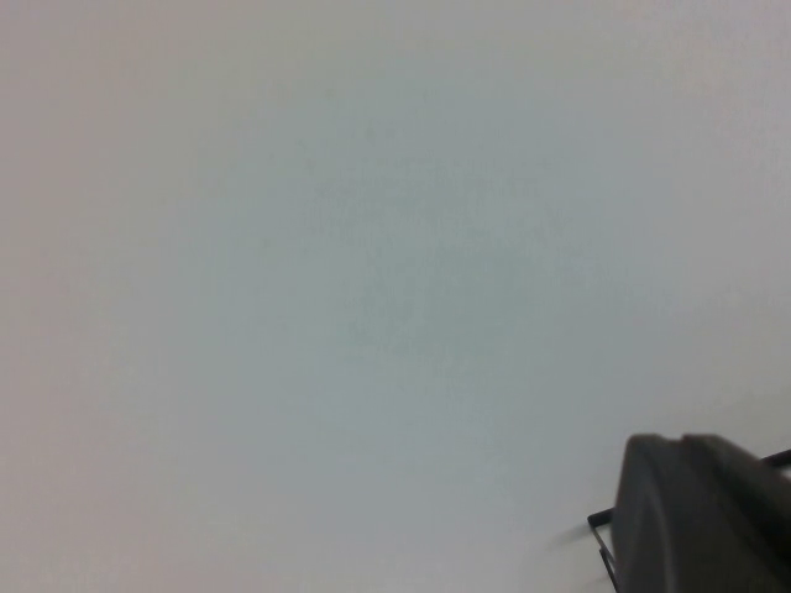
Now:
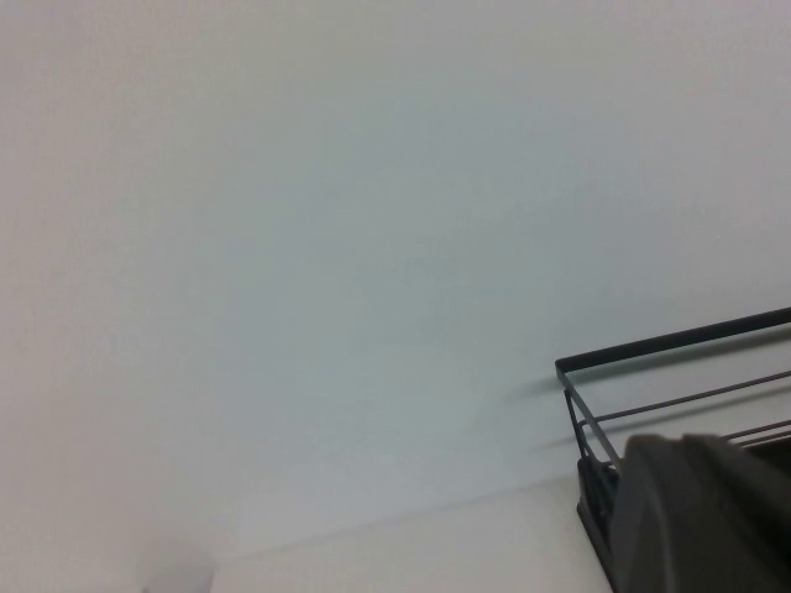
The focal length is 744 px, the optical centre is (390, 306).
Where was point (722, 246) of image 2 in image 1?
[719, 401]
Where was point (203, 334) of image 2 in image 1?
[258, 533]
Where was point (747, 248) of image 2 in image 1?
[742, 401]
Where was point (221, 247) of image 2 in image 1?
[269, 458]
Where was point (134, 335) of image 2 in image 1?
[196, 542]
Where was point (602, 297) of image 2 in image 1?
[616, 456]
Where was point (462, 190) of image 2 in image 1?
[479, 384]
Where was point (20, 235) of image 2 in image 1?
[91, 471]
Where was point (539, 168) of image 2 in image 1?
[545, 357]
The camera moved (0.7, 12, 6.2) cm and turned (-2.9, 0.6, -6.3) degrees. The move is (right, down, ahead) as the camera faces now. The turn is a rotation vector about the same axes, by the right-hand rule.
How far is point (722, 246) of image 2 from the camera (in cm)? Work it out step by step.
Match in image 1: (719, 401)
Lens distortion: small
Corrected for the turn = (719, 401) rotated by (2.9, -0.6, 6.3) degrees = (697, 397)
Parallax in y = 397 - 246 = 151 px
Pixels from centre = 397 - 306 = 91 px
Depth = (focal length * move down - pixels from centre * move ahead) / parallax = (744 * 12 - 91 * 6.2) / 151 = (8928 - 564.2) / 151 = 8363.8 / 151 = 55.4 cm
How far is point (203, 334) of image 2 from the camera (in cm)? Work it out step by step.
Match in image 1: (258, 533)
Lens distortion: small
Corrected for the turn = (258, 533) rotated by (2.9, -0.6, 6.3) degrees = (230, 477)
Parallax in y = 477 - 334 = 143 px
Pixels from centre = 477 - 306 = 171 px
Depth = (focal length * move down - pixels from centre * move ahead) / parallax = (744 * 12 - 171 * 6.2) / 143 = (8928 - 1060.2) / 143 = 7867.8 / 143 = 55.0 cm
